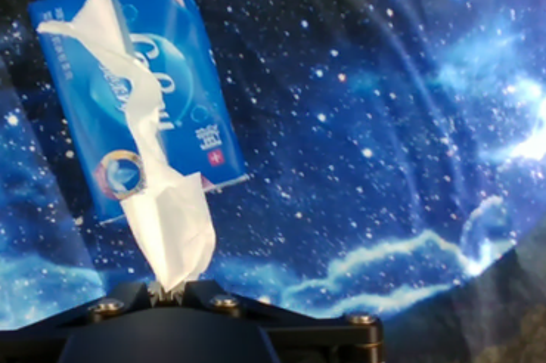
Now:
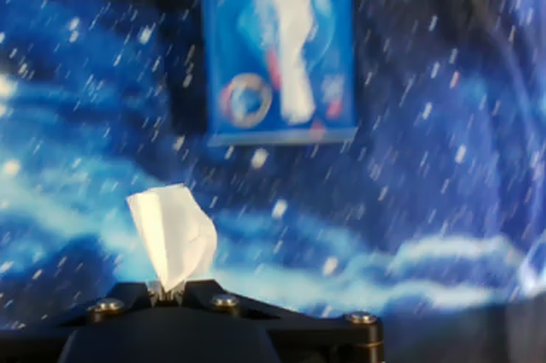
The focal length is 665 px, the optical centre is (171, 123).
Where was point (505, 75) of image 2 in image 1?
[393, 58]
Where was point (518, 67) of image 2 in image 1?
[404, 46]
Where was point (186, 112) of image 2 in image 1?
[77, 190]
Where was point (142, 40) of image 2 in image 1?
[10, 125]
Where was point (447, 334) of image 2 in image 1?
[401, 335]
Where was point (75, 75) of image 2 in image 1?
out of view
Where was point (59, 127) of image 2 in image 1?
out of view
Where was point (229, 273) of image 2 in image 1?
hidden
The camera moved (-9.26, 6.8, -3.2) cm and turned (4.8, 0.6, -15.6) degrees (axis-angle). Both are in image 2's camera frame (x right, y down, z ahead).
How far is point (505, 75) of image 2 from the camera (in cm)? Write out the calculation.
In image 1: (393, 58)
Lens distortion: small
Without the rotation = (393, 58) rotated by (-4.8, -0.6, 15.6) degrees = (387, 174)
Parallax in x = 387 - 505 = -118 px
Pixels from centre = 387 - 171 = 216 px
Depth = (focal length * move right - pixels from centre * move ahead) / parallax = (665 * (-9.26) - 216 * (-3.2)) / (-118) = (-6157.9 - (-691.2)) / (-118) = -5466.7 / (-118) = 46.3 cm
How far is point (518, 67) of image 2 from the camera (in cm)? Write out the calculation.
In image 1: (404, 46)
Lens distortion: small
Without the rotation = (404, 46) rotated by (-4.8, -0.6, 15.6) degrees = (400, 166)
Parallax in x = 400 - 518 = -118 px
Pixels from centre = 400 - 171 = 229 px
Depth = (focal length * move right - pixels from centre * move ahead) / parallax = (665 * (-9.26) - 229 * (-3.2)) / (-118) = (-6157.9 - (-732.8)) / (-118) = -5425.1 / (-118) = 46.0 cm
